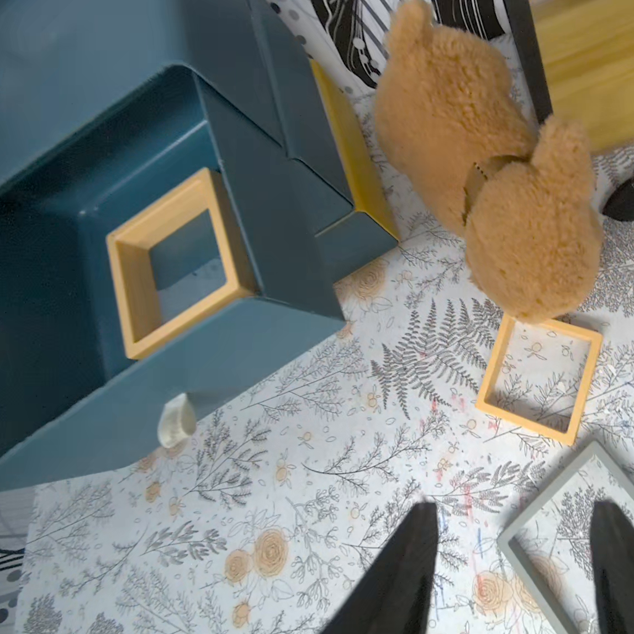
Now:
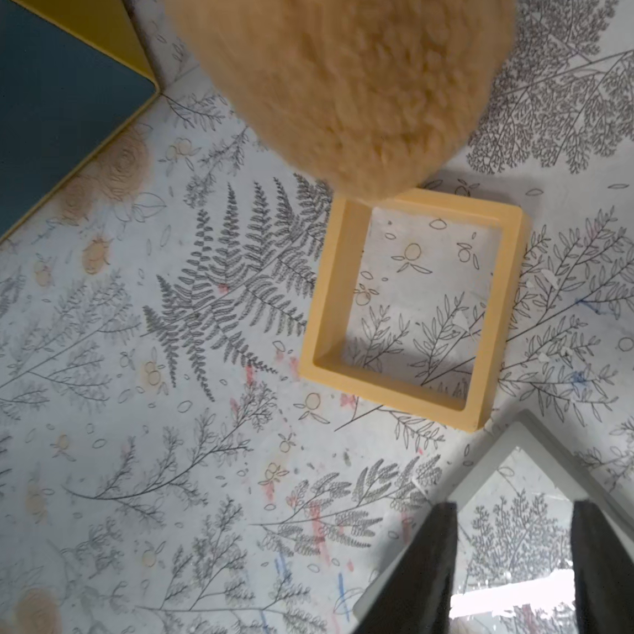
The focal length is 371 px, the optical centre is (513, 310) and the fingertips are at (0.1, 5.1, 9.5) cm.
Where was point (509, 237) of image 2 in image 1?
[594, 347]
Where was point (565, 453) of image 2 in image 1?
[617, 465]
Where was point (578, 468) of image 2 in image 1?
[624, 474]
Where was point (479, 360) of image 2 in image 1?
[575, 409]
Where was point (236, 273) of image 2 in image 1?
[431, 347]
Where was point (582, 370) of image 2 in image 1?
[627, 420]
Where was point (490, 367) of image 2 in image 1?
[580, 413]
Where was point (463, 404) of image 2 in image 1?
[565, 431]
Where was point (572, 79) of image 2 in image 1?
[627, 270]
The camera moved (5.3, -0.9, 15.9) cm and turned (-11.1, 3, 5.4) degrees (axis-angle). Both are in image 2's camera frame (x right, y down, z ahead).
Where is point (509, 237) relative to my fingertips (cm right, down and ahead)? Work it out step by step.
In image 1: (594, 347)
Lens distortion: small
Without the rotation = (594, 347) rotated by (11.1, -3, -5.4) degrees = (574, 268)
Disparity in x = 574 - 509 = 65 px
Pixels from centre = 574 - 513 = 61 px
Depth = (focal length * move right - pixels from centre * move ahead) / disparity = (371 * 5.3 - 61 * 15.9) / 65 = (1966.3 - 969.9) / 65 = 996.4 / 65 = 15.3 cm
Right of the camera: about -0.2 cm
Down from the camera: about -2.8 cm
Offset = (right, down, depth) - fingertips = (-0.2, -2.8, 15.3) - (0.1, 5.1, 9.5) = (-0.3, -7.9, 5.8) cm
Between the fingers? no
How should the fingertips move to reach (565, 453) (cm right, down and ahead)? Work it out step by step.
In image 1: (617, 465)
Lens distortion: small, but non-square pixels can throw off triangulation
Estimated depth: about 15.5 cm
Right of the camera: about 2.2 cm
Down from the camera: about 5.5 cm
Offset = (right, down, depth) - fingertips = (2.2, 5.5, 15.5) - (0.1, 5.1, 9.5) = (2.1, 0.4, 6.0) cm
Between the fingers? no
